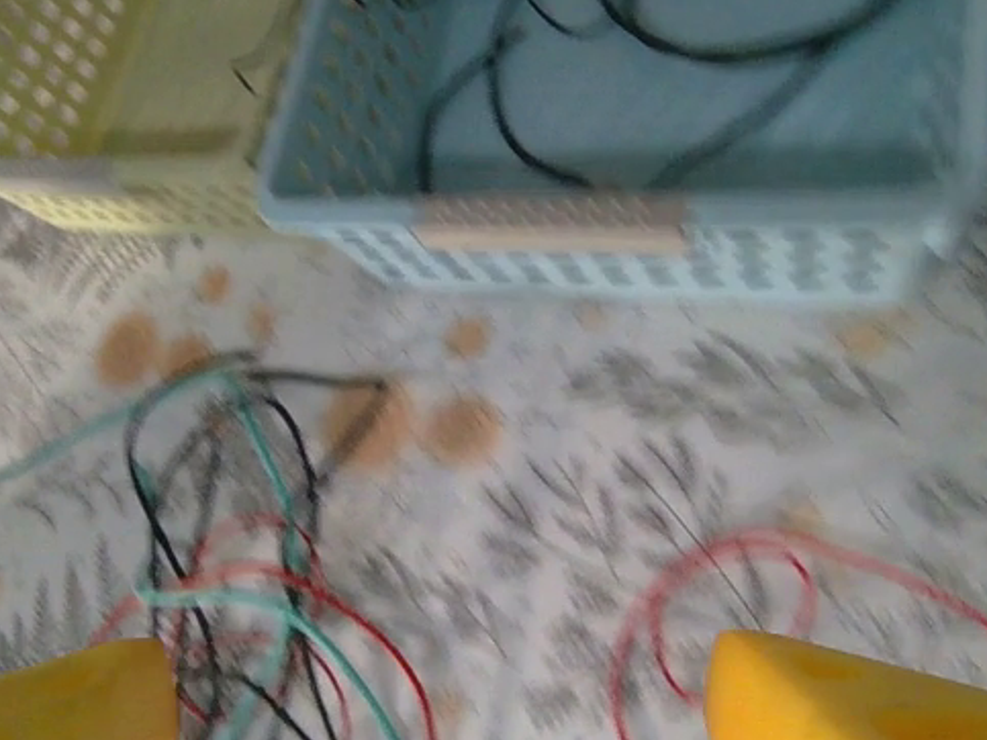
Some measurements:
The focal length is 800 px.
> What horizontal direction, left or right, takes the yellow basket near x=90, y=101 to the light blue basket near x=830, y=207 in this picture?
right
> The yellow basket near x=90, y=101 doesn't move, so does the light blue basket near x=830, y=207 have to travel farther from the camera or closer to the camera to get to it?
farther
